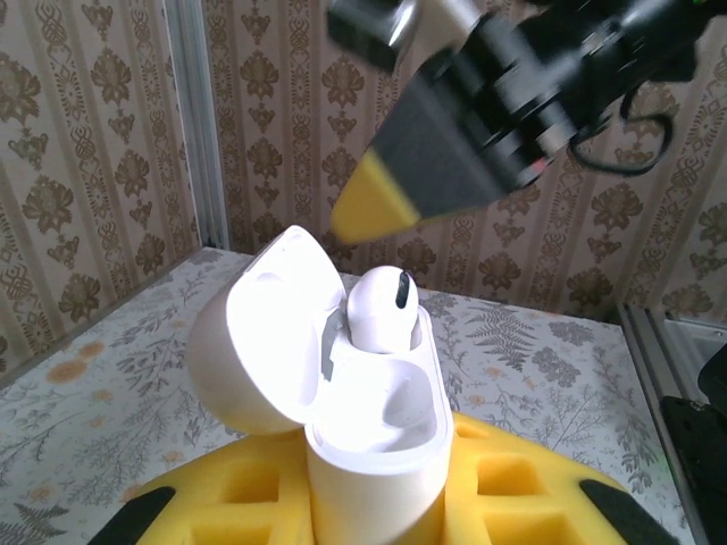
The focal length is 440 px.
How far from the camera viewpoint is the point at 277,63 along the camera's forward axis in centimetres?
68.4

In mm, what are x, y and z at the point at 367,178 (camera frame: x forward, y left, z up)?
(179, 0, 38)

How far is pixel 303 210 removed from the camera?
792 millimetres

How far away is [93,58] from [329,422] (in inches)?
26.84

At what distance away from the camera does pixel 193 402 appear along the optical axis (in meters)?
0.485

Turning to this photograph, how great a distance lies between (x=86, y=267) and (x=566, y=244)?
705 millimetres

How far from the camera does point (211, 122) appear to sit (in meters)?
0.757

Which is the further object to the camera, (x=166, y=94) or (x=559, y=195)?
(x=166, y=94)

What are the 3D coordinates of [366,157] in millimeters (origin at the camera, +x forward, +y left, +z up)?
(178, 0, 47)

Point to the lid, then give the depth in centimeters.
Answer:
(267, 341), 6.4 centimeters

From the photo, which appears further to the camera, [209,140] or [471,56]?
[209,140]

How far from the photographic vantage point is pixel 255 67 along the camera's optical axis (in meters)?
0.697

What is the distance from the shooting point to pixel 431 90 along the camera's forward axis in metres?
0.175

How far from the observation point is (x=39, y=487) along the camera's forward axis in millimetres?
391

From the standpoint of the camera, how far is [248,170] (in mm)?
790

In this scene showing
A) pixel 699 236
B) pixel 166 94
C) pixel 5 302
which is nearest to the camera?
pixel 5 302

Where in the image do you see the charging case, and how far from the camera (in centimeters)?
[381, 437], 6.7 centimeters

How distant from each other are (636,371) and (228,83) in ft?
2.423

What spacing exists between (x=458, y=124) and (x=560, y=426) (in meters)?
0.416
